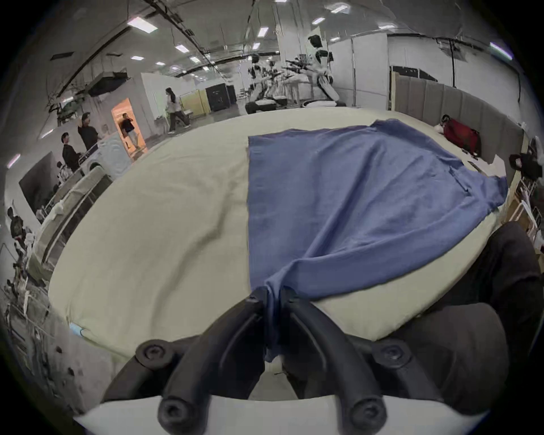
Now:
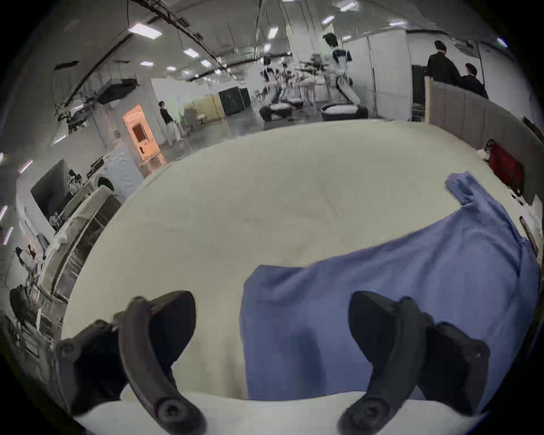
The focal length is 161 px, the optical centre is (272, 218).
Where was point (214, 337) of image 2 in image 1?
[219, 176]
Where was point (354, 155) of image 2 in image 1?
[313, 120]
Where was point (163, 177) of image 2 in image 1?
[167, 145]
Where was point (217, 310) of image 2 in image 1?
[222, 168]
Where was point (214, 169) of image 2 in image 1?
[212, 133]
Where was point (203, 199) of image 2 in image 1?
[207, 143]
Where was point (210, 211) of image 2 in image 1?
[214, 145]
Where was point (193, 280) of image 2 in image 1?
[205, 165]
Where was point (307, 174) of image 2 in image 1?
[278, 127]
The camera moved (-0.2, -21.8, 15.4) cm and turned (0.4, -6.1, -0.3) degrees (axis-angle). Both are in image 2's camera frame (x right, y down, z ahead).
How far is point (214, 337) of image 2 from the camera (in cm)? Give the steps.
Match in image 1: (219, 176)
Lens distortion: too large to triangulate
Estimated depth ≈ 14.6 cm
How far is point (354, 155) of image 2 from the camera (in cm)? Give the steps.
Match in image 1: (313, 120)
Lens distortion: too large to triangulate
Estimated depth ≈ 39.4 cm
